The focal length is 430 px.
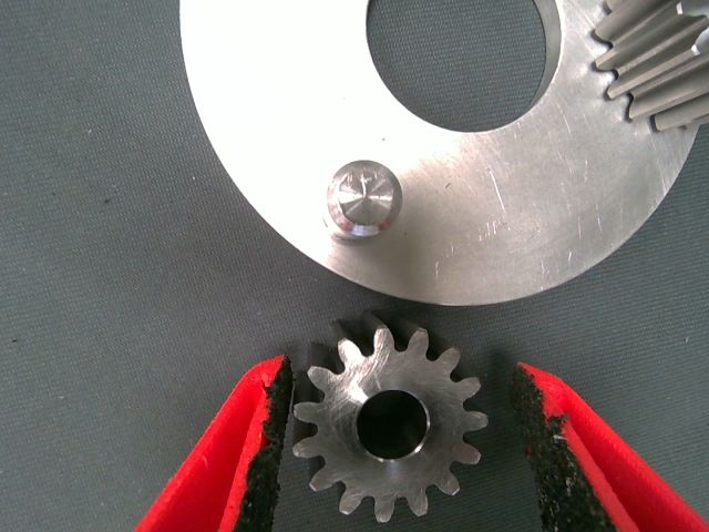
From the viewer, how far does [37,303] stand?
99 millimetres

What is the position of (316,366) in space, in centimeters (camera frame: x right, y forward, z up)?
(-0.9, 8.7, -1.9)

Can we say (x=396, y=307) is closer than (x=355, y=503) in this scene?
No

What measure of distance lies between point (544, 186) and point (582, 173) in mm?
11

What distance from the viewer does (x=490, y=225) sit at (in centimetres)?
10.5

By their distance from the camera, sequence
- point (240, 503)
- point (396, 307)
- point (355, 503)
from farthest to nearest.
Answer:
point (396, 307)
point (355, 503)
point (240, 503)

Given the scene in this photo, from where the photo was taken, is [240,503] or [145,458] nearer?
[240,503]

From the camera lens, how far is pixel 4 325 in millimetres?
98

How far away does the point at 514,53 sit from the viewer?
0.111 meters

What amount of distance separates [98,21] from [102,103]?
0.019m

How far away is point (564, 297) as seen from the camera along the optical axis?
0.378ft

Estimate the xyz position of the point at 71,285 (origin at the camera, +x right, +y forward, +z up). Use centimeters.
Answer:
(-6.8, 10.0, -0.3)

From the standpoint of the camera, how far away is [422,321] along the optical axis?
111 millimetres

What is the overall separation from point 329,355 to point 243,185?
43 mm

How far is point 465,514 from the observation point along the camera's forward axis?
4.48 inches

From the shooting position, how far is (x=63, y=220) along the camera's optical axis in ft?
0.324

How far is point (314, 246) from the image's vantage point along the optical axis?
0.100 m

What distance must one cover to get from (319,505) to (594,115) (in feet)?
0.395

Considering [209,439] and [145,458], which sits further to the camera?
[145,458]

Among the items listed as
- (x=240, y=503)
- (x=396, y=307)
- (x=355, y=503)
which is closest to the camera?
(x=240, y=503)

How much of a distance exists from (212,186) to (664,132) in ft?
0.375

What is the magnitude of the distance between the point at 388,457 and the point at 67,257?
0.085 metres

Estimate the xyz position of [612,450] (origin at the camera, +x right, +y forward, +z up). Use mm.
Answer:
(40, 67, -28)
